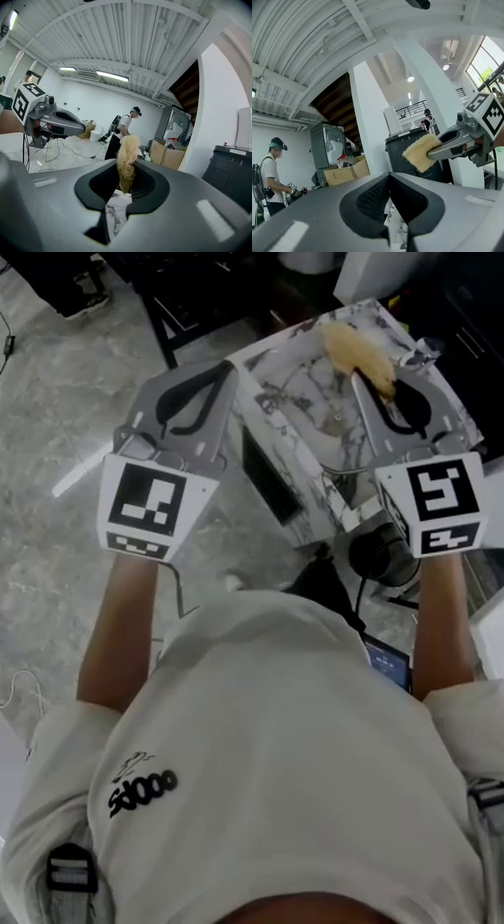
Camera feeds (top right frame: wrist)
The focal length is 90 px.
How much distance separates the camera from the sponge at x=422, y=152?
7.1 inches

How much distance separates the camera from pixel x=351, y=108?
86.6 inches

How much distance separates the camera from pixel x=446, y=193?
1.7 inches

